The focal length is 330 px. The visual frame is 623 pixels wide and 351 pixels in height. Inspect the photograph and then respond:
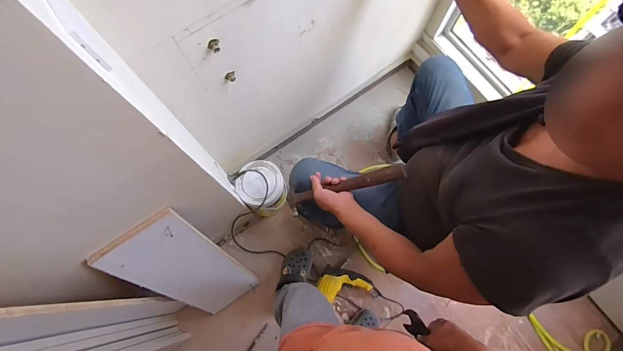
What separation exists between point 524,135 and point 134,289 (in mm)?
982

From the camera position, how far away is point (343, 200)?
83.5cm

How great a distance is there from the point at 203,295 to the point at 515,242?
1004 mm

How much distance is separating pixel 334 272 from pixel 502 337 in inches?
27.22

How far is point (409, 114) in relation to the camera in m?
1.157

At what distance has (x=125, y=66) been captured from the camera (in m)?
0.600

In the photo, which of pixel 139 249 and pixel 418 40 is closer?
pixel 139 249

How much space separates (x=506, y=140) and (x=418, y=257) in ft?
0.914

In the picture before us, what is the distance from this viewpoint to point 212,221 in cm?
137.5

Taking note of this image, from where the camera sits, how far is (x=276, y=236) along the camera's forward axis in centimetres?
135.6

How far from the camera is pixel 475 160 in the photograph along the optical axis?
24.00 inches

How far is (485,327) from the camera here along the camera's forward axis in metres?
1.302

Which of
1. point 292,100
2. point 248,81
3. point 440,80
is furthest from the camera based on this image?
point 292,100

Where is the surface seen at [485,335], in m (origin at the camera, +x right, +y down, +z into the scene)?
(0.671, 0.618, 1.298)

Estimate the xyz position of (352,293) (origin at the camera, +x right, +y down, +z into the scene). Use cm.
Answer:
(16.0, 46.7, 131.9)

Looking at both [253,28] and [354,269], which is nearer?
[253,28]

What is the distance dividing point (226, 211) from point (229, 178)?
31.8cm

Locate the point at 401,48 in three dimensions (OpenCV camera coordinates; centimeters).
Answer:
(36.8, -51.9, 138.9)

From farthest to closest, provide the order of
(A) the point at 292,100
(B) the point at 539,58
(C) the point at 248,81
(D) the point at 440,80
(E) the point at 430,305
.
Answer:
1. (E) the point at 430,305
2. (A) the point at 292,100
3. (D) the point at 440,80
4. (C) the point at 248,81
5. (B) the point at 539,58

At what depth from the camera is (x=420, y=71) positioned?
1055 mm

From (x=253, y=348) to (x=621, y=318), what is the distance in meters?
1.369

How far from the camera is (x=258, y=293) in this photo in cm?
129.9

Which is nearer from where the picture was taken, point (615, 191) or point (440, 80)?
point (615, 191)
